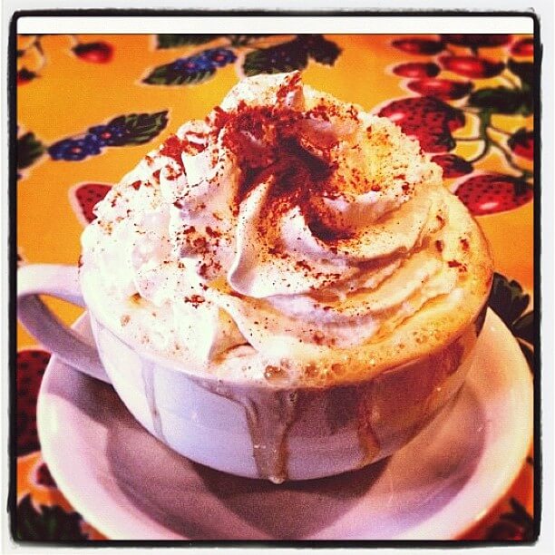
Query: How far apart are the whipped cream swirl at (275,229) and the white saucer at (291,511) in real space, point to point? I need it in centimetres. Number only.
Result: 8.8
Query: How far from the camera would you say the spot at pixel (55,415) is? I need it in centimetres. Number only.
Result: 34.0
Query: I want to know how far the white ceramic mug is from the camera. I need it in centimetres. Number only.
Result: 28.7
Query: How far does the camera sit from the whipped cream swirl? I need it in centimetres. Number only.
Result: 31.4
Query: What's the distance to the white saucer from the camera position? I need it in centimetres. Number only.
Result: 32.4
